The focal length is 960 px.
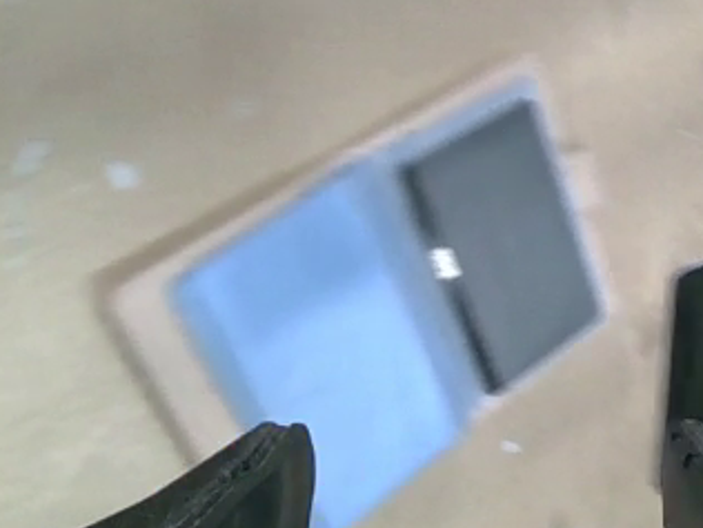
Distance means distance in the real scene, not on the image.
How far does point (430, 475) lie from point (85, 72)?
0.537 feet

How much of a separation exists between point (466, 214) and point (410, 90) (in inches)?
1.65

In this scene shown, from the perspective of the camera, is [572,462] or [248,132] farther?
[572,462]

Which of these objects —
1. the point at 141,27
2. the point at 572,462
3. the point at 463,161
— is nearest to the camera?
the point at 141,27

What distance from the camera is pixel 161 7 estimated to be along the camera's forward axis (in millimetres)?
255

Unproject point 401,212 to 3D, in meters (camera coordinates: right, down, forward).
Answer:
(0.016, -0.015, 0.290)

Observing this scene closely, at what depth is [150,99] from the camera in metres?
0.257

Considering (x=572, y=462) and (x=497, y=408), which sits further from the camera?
(x=572, y=462)

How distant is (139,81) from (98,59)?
0.035 feet

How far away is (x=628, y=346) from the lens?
0.363m

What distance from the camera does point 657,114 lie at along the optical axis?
35.5 cm

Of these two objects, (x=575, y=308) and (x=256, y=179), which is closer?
(x=256, y=179)

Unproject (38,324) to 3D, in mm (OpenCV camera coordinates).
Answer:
(-74, 15, 250)

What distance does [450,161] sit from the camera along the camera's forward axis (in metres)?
0.295

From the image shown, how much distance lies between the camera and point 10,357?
0.810 ft

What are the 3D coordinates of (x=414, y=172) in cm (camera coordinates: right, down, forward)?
(2.0, -2.7, 29.0)

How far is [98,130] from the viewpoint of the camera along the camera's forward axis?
0.824ft

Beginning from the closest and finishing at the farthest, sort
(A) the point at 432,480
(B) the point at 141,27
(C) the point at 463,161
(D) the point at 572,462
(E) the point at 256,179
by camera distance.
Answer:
1. (B) the point at 141,27
2. (E) the point at 256,179
3. (C) the point at 463,161
4. (A) the point at 432,480
5. (D) the point at 572,462

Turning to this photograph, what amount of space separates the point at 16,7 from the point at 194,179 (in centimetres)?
5.7

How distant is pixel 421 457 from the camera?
304 millimetres

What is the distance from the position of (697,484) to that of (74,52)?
189 millimetres

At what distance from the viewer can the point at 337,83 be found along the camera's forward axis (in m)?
0.283

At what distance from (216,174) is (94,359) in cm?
5.7
